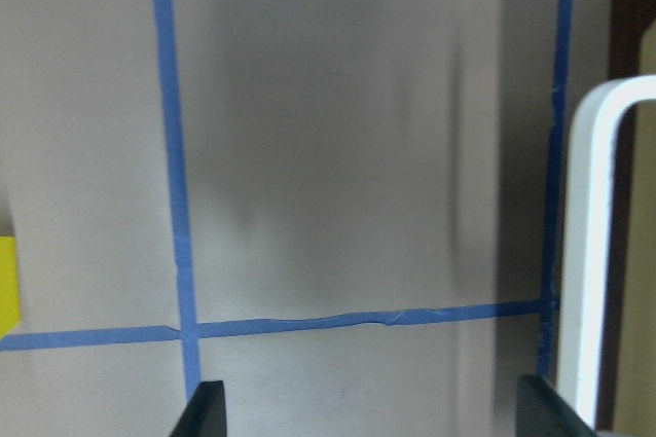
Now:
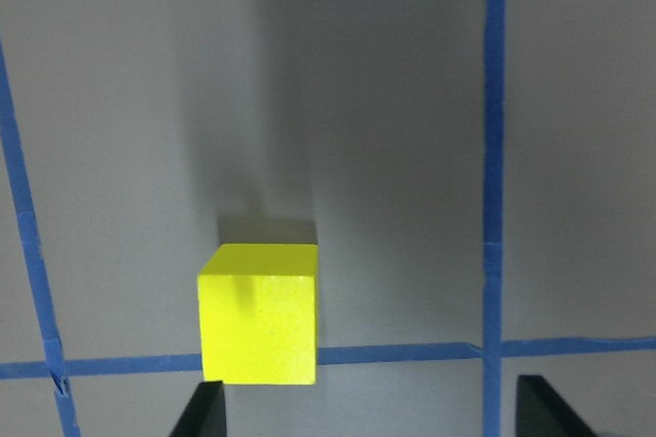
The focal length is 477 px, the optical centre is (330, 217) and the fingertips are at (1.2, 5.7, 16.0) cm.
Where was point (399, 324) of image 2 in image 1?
[96, 311]
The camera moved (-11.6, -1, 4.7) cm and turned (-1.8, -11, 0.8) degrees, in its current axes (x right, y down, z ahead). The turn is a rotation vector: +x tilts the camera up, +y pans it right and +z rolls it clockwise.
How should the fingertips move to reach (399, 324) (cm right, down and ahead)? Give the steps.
Match in image 1: (96, 311)
Lens distortion: small
Corrected for the turn = (96, 311) rotated by (1.8, 11, -0.8) degrees = (203, 292)
Shift in x = 203 - 399 = -196 px
Pixels from centre = 203 - 330 = -127 px
Depth = (focal length * move right - pixels from centre * move ahead) / shift = (477 * (-11.6) - (-127) * 4.7) / (-196) = (-5533.2 - (-596.9)) / (-196) = -4936.3 / (-196) = 25.2 cm
Right of the camera = (x - centre x) * depth / focal length = (399 - 330) * 25.2 / 477 = 3.6 cm
Down from the camera = (y - centre y) * depth / focal length = (324 - 217) * 25.2 / 477 = 5.7 cm
From the fingertips = (right, down, depth) - fingertips = (3.6, 5.7, 25.2) - (1.2, 5.7, 16.0) = (2.4, 0.0, 9.2) cm
Is that point where the fingertips would close? no
